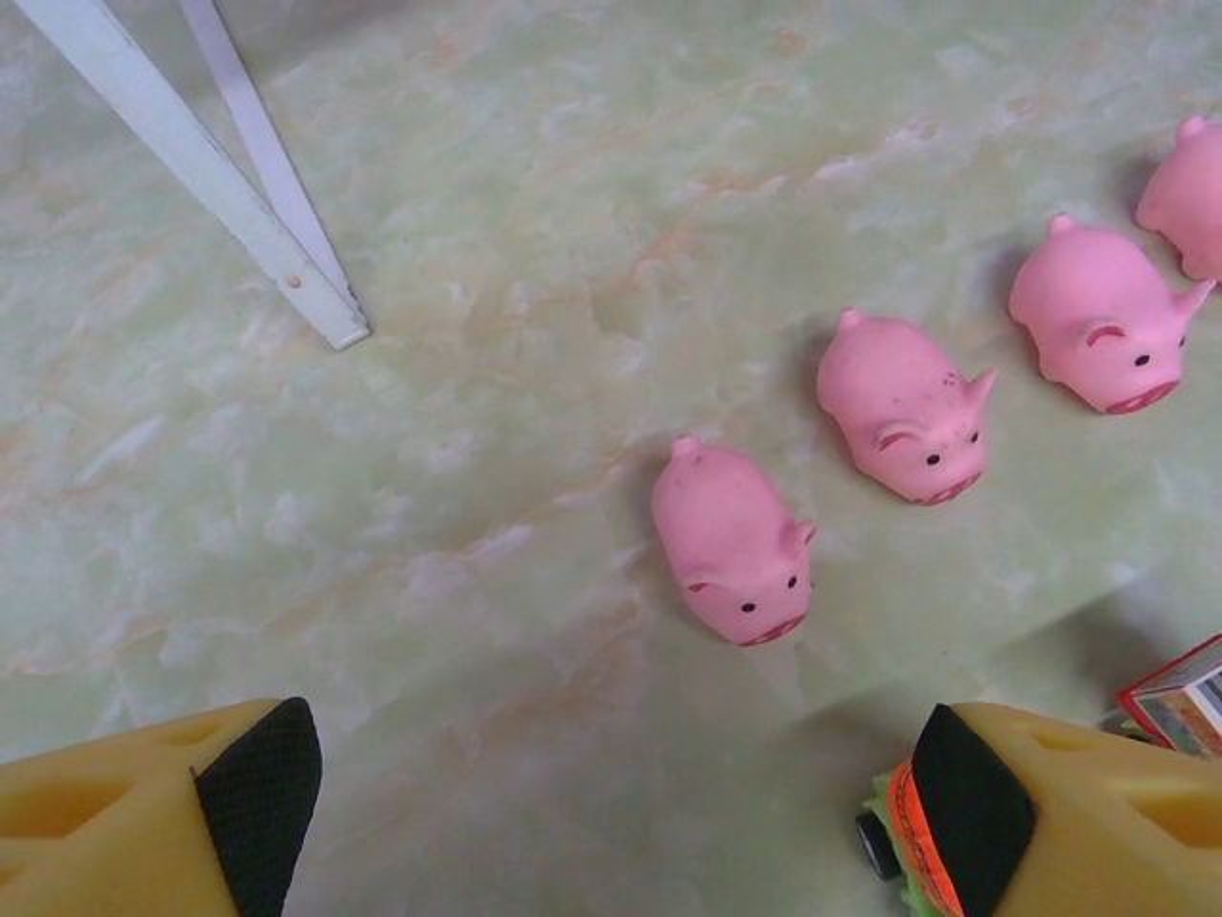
Prompt: Find the distance between the white shelf leg located at (x=86, y=33) and the camera.
Response: 13.2 cm

Prompt: Quick one: depth of the pink pig located at (x=732, y=539)?
Response: 16.5 cm

Prompt: What's the pink pig located at (x=732, y=539)'s width?
Response: 3.0 cm

Prompt: Can u tell how long the pink pig located at (x=732, y=539) is
Response: 4.5 cm

